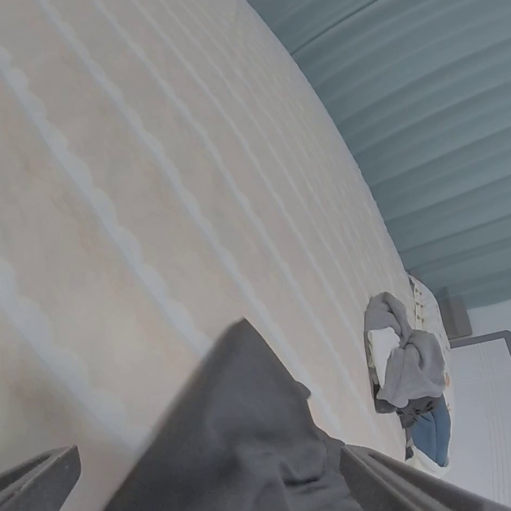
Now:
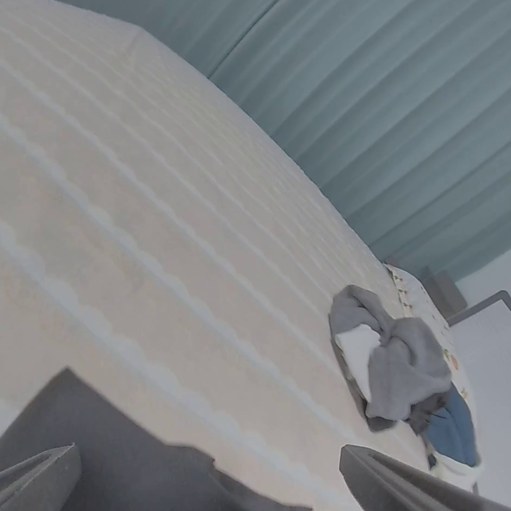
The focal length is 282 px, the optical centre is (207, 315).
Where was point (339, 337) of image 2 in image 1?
[371, 332]
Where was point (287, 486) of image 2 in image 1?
[328, 428]
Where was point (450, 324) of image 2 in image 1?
[452, 346]
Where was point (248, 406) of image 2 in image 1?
[316, 367]
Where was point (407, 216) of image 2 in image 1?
[440, 237]
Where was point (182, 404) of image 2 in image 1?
[286, 355]
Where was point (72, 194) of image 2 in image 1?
[227, 178]
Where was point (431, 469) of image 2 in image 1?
[410, 462]
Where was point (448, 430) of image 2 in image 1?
[429, 431]
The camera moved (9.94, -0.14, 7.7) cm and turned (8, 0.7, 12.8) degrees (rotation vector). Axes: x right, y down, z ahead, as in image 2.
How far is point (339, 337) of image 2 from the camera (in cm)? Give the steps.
Same point in image 1: (371, 332)
Lens distortion: too large to triangulate
Depth ≈ 35.5 cm
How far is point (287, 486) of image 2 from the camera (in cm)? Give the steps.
Same point in image 1: (328, 428)
Lens distortion: too large to triangulate
Depth ≈ 19.8 cm
